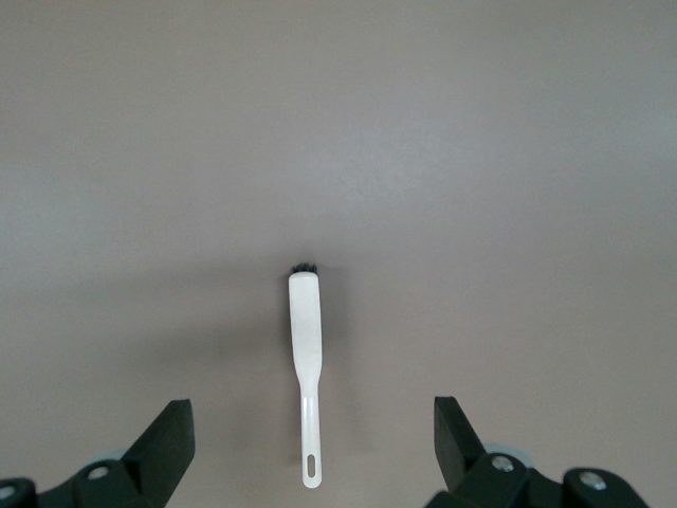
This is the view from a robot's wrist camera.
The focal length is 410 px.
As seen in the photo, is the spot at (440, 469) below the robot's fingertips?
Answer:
yes
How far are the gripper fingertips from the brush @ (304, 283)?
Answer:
36.7 cm
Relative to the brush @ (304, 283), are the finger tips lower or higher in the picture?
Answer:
lower
